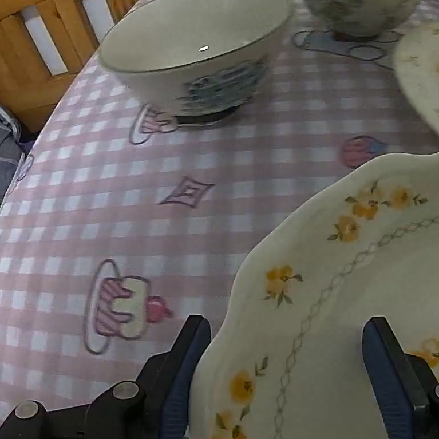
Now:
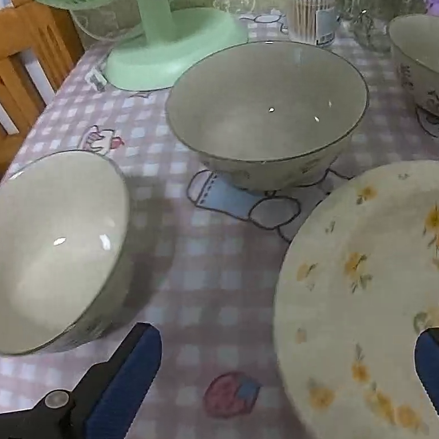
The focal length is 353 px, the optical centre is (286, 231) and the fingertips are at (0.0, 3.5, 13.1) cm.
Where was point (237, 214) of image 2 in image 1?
[339, 53]
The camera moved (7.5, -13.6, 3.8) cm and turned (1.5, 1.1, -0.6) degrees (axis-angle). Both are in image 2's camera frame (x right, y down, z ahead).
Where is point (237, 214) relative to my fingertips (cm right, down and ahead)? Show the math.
Match in image 1: (339, 53)
Lens distortion: too large to triangulate
Depth ≈ 24.3 cm
Right of the camera = (x − centre x) × depth ÷ focal length = (237 − 286) × 24.3 ÷ 353 = -3.4 cm
Down from the camera = (y − centre y) × depth ÷ focal length = (214 − 231) × 24.3 ÷ 353 = -1.2 cm
Offset = (right, down, depth) − fingertips = (-3.4, -1.2, 24.3) − (0.0, 3.5, 13.1) = (-3.4, -4.7, 11.2) cm
Is that point where the fingertips would close? no
